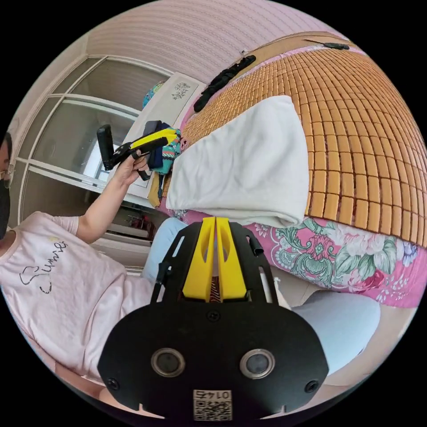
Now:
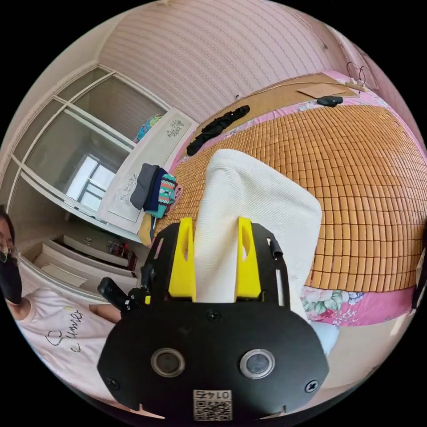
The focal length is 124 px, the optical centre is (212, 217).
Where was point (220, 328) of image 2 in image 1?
on the gripper
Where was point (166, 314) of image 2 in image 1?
on the gripper
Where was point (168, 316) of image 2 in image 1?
on the gripper
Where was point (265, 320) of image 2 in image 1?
on the gripper
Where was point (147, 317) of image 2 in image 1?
on the gripper
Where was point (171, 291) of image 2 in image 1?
on the gripper
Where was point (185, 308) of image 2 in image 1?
on the gripper
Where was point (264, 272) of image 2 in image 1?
on the gripper
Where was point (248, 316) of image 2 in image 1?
on the gripper
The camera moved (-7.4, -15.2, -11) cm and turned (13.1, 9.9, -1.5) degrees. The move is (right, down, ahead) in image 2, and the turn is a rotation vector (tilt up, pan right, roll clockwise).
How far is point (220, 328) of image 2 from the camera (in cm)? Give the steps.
Match in image 1: it moves with the camera, so can't triangulate
Estimated depth ≈ 3.9 cm
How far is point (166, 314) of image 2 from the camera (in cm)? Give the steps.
Match in image 1: it moves with the camera, so can't triangulate
Estimated depth ≈ 4.3 cm
